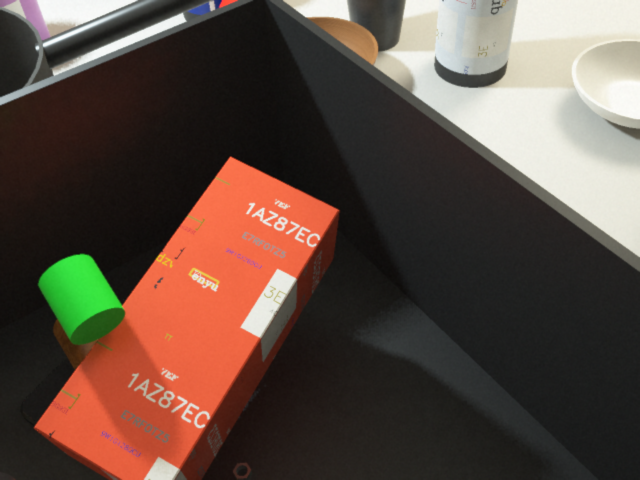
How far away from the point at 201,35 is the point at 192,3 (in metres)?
0.111

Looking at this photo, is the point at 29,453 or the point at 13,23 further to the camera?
the point at 13,23

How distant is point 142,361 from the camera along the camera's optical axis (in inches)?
14.74

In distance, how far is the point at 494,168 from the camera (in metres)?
0.374

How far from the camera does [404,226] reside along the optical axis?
48.1cm

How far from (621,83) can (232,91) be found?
0.372 meters

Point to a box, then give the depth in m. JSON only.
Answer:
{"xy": [196, 332], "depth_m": 0.383}

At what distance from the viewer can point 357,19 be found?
2.335 feet

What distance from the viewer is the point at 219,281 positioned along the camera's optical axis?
0.396 meters

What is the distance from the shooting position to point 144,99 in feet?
1.583

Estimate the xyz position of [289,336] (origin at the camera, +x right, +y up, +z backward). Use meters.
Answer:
(-0.021, -0.066, -0.510)

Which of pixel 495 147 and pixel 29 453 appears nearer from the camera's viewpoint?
pixel 29 453

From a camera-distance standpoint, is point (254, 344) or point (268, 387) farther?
point (268, 387)

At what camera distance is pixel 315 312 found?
0.523m

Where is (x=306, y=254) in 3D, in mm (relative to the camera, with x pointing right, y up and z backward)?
(-7, -8, -406)

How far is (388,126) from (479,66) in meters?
0.270

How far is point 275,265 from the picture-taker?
0.402 m

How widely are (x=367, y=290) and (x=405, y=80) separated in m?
0.256
